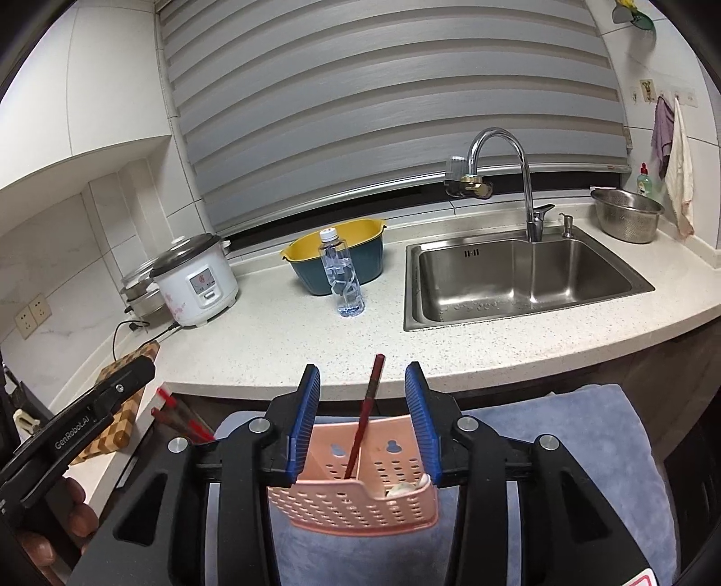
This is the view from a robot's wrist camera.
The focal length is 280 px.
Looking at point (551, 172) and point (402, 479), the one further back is point (551, 172).
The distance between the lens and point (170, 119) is 71.4 cm.
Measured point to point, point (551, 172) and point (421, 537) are 105.7 cm apart.
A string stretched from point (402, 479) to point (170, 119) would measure 129.3 cm.
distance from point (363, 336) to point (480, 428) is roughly 42.8 cm
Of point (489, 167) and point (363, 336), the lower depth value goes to point (363, 336).
